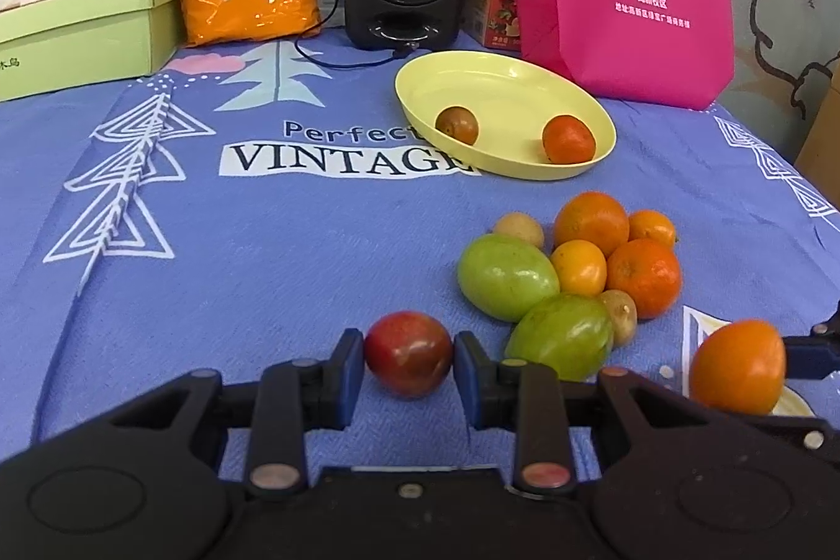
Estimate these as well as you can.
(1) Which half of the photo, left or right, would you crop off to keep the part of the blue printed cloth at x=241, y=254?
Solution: right
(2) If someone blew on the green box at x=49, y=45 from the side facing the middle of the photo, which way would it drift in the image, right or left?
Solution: left
